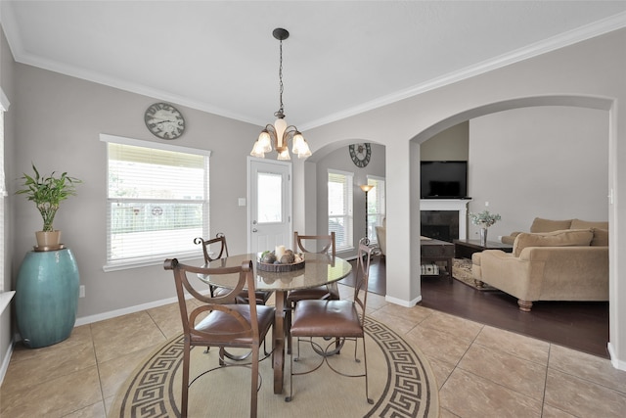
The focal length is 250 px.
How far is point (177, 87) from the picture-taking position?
117 inches

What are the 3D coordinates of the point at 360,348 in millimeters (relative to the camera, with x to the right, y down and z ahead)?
(414, 1211, 2223)

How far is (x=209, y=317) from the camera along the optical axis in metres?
1.72

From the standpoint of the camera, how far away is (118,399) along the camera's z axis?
5.35 ft

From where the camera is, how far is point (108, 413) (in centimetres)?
152

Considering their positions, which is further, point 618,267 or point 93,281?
point 93,281

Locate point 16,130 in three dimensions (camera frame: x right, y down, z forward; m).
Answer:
(-2.69, -0.71, 2.31)

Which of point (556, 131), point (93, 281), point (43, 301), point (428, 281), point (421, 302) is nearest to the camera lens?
point (43, 301)

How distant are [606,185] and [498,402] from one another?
20.9 feet

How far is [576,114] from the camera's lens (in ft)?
18.5

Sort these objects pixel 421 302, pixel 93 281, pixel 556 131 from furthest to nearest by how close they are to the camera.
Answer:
pixel 556 131 → pixel 421 302 → pixel 93 281

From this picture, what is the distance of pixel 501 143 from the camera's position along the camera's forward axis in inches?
261

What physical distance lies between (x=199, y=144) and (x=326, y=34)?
2.20m

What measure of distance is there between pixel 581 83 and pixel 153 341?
428cm

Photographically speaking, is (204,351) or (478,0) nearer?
(478,0)

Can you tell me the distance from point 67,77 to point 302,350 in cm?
349

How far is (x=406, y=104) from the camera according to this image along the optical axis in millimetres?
3104

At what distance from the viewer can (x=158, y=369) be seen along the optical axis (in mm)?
1928

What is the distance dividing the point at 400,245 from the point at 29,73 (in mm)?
4181

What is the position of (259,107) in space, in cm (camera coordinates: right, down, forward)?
(-74, -142, 355)

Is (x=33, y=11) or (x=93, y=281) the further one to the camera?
(x=93, y=281)

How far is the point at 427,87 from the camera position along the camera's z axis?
2.90 m

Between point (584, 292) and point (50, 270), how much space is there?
18.0ft
